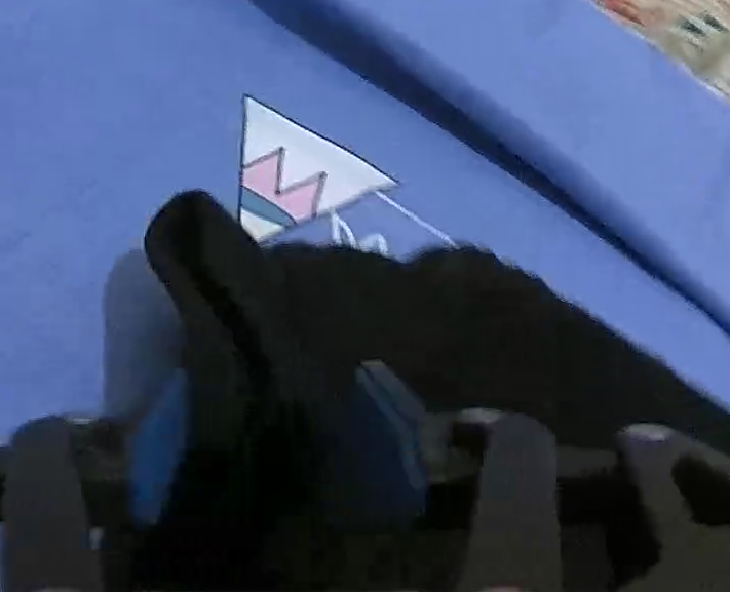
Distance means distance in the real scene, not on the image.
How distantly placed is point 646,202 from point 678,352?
3.65 inches

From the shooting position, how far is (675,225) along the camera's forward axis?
16.64 inches

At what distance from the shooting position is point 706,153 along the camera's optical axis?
1.480 feet

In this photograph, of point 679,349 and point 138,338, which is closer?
point 138,338

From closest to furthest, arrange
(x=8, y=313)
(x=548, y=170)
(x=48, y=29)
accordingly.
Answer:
(x=8, y=313)
(x=48, y=29)
(x=548, y=170)

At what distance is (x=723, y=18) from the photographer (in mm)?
494

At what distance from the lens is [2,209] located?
0.264 m

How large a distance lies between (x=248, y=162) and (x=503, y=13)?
0.715 feet

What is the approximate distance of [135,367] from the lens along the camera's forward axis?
0.811 feet

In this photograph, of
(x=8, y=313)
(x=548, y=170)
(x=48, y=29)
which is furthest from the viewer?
(x=548, y=170)

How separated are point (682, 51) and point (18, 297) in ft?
1.473

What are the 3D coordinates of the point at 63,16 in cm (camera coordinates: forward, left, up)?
(35.5, 15.6, 14.3)

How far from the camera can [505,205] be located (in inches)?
15.89

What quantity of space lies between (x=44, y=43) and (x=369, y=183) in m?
0.175

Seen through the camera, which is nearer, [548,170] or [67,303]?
[67,303]

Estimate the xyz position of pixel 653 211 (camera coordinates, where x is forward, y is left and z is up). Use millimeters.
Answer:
(422, -169, 45)

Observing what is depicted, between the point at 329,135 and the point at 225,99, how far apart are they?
0.183 ft

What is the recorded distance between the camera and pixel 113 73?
0.344 m

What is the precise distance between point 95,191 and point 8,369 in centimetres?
9.4

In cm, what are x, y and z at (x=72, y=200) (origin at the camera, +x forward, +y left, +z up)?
(28.2, 11.4, 3.6)

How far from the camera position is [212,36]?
399 millimetres

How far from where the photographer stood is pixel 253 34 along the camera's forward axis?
0.417 metres

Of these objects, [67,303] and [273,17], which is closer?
[67,303]
